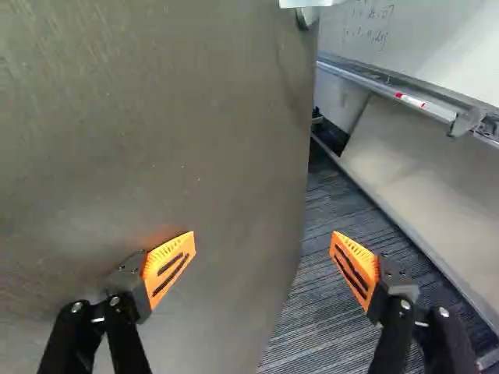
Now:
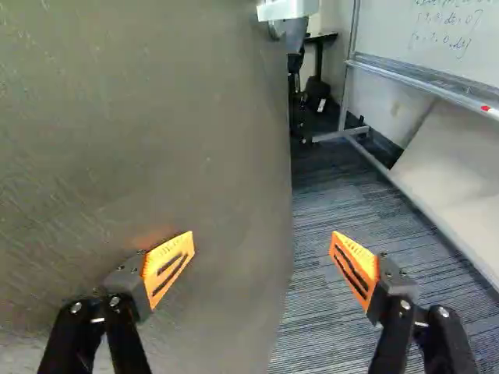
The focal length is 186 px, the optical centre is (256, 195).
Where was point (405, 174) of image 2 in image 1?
[351, 159]
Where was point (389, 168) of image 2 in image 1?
[338, 155]
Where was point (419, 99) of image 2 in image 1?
[359, 90]
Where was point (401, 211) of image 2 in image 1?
[349, 192]
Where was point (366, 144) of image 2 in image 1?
[320, 134]
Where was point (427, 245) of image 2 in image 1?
[369, 219]
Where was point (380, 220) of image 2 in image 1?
[333, 201]
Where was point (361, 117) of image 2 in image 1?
[316, 108]
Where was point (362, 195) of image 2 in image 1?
[317, 180]
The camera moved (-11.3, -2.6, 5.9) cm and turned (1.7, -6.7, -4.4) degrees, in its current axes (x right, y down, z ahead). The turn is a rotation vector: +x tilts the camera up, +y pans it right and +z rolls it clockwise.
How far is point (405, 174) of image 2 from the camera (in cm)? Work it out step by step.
Same point in image 1: (351, 159)
Lens distortion: small
Without the rotation = (351, 159) rotated by (-1.7, 6.7, 4.4) degrees = (382, 171)
Parallax in x = 382 - 405 = -23 px
Pixels from centre = 382 - 256 = 126 px
Depth = (focal length · move right - pixels from centre · move ahead) / parallax = (186 · (-11.3) - 126 · 5.9) / (-23) = (-2101.8 - 743.4) / (-23) = -2845.2 / (-23) = 123.7 cm
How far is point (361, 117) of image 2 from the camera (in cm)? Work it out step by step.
Same point in image 1: (316, 108)
Lens distortion: small
Without the rotation = (316, 108) rotated by (-1.7, 6.7, 4.4) degrees = (347, 116)
Parallax in x = 347 - 361 = -14 px
Pixels from centre = 347 - 256 = 91 px
Depth = (focal length · move right - pixels from centre · move ahead) / parallax = (186 · (-11.3) - 91 · 5.9) / (-14) = (-2101.8 - 536.9) / (-14) = -2638.7 / (-14) = 188.5 cm
